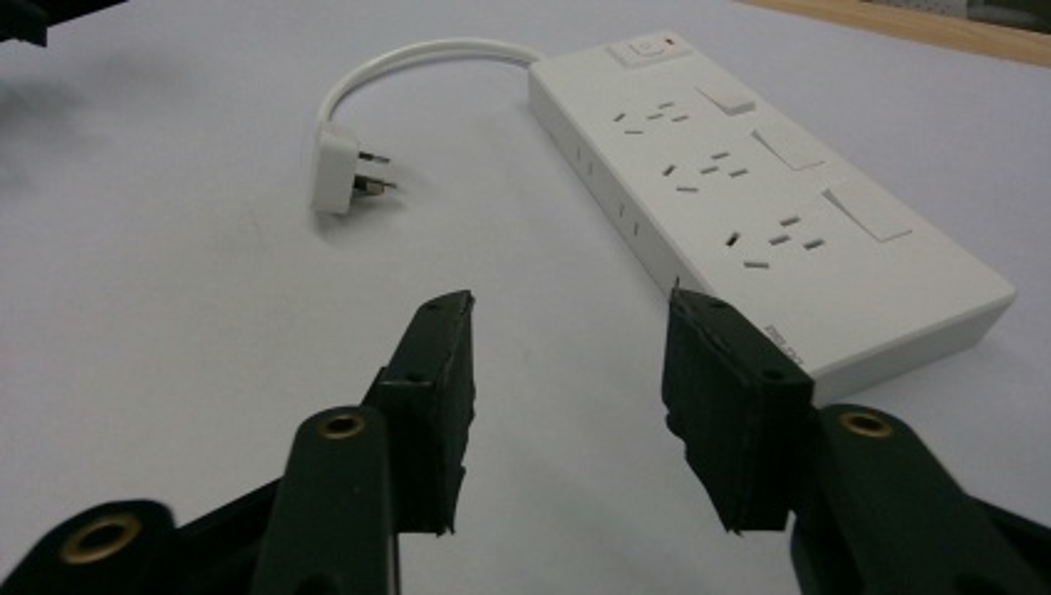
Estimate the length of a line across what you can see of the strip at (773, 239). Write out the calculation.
Actual size ≈ 21.7 cm
Endpoints: (539, 65), (933, 359)
Size in pixels = √((933 − 539)² + (359 − 65)²) = 492 px
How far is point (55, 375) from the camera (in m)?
0.20
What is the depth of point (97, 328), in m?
0.22
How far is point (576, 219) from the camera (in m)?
0.24
